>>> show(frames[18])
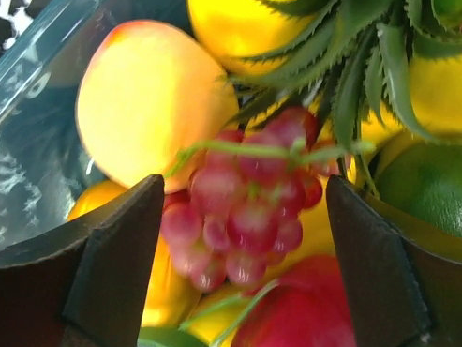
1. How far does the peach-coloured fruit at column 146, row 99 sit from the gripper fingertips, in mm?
About 57 mm
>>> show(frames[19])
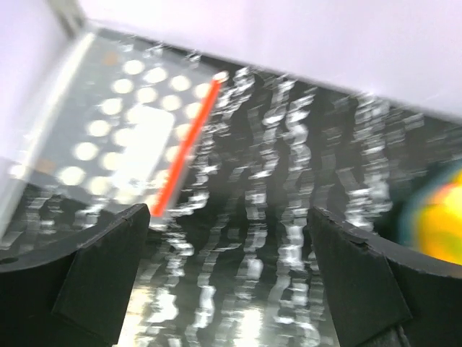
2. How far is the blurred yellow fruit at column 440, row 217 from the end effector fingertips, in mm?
About 340 mm
